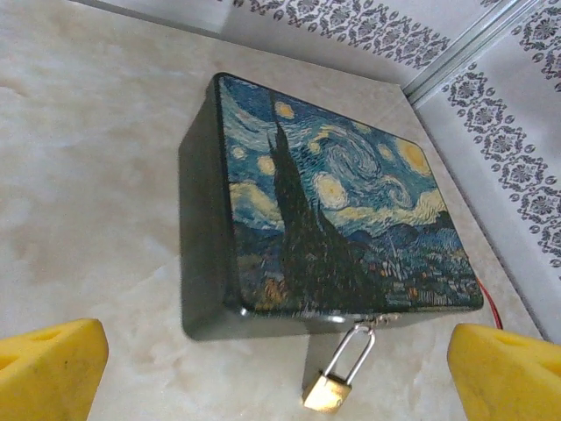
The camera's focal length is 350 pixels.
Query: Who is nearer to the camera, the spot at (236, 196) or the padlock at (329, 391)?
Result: the spot at (236, 196)
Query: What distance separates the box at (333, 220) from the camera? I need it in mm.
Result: roughly 241 mm
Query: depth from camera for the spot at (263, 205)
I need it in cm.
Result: roughly 21.3 cm
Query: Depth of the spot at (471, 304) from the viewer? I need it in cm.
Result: roughly 28.3 cm
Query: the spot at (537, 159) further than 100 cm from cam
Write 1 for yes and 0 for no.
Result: 0
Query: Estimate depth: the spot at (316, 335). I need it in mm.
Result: roughly 293 mm
